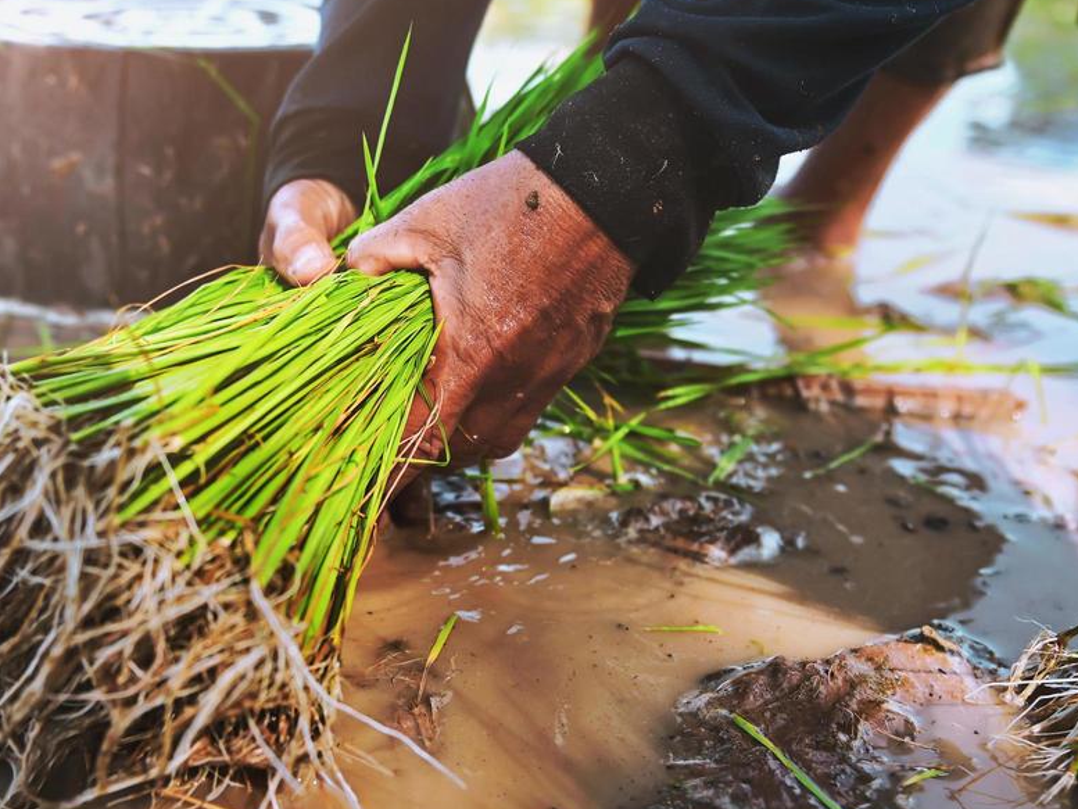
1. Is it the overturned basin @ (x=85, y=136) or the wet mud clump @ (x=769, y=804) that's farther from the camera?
The overturned basin.
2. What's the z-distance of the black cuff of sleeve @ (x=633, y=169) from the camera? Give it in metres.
0.580 m.
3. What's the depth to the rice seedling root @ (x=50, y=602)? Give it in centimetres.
51.4 cm.
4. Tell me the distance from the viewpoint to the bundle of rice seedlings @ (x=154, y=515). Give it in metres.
0.512 m.
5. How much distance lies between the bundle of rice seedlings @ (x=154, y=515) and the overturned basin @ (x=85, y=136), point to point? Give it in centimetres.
46.0 cm.
